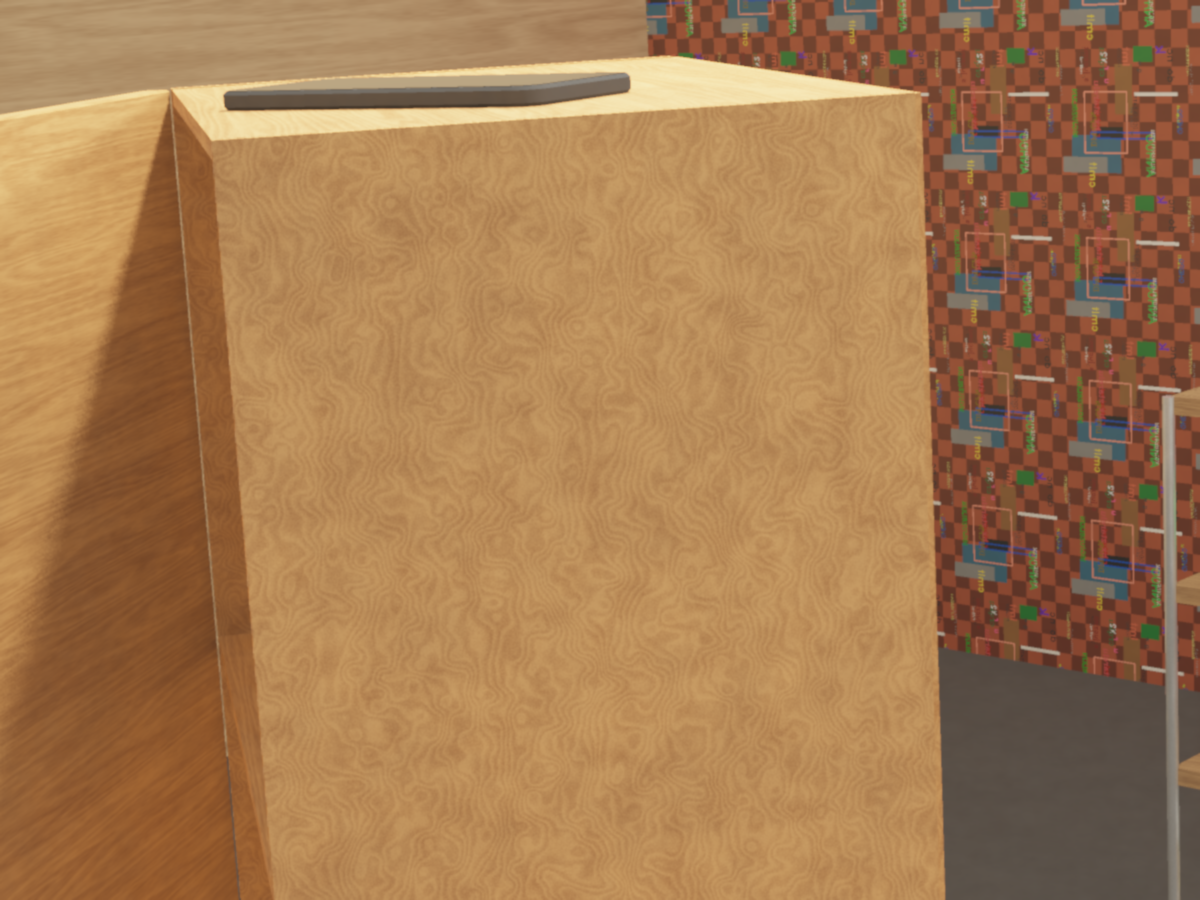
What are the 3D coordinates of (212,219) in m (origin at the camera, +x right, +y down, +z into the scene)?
(-0.193, -0.115, 1.283)

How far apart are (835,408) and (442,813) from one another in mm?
208

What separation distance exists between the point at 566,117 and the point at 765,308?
0.333ft

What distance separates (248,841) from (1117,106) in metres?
3.21

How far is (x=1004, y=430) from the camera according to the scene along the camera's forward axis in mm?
4554

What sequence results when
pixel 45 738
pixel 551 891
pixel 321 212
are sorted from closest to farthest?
pixel 321 212, pixel 551 891, pixel 45 738

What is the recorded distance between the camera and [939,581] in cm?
471.1

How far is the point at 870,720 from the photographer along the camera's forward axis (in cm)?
97.5

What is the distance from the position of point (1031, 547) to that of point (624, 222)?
372.6cm

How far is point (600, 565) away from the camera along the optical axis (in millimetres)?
943

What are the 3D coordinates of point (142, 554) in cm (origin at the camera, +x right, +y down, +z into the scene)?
(-22.0, 5.0, 123.9)

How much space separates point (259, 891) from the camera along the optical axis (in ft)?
4.43

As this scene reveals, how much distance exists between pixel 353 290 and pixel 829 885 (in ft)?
0.96

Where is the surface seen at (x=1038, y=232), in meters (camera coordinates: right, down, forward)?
(0.755, -0.374, 4.433)

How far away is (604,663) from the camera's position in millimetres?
950

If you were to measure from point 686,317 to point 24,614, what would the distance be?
0.36 m

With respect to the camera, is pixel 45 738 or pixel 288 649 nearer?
pixel 288 649

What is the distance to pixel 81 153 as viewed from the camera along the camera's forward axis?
1.18 meters

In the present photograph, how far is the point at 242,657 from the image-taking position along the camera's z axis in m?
1.28

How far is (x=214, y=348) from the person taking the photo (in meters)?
1.29

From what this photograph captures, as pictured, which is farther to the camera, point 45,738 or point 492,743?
point 45,738

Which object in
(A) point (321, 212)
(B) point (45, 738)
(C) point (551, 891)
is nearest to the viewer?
(A) point (321, 212)
